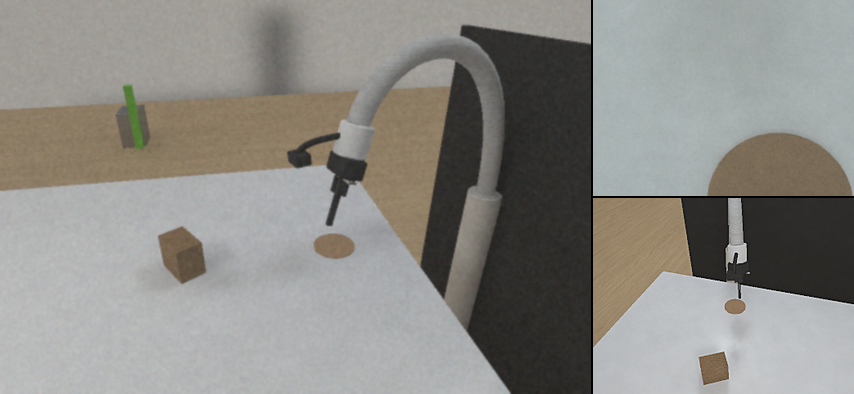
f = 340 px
pixel <682, 38> distance from viewpoint:
22.7 centimetres
lens-to-pixel <712, 35> distance:
22.4 centimetres
distance camera to pixel <820, 119>:
21.9 centimetres
direct distance pixel <811, 152>–pixel <735, 125>:
5.2 centimetres
pixel <748, 108> depth:
22.4 centimetres
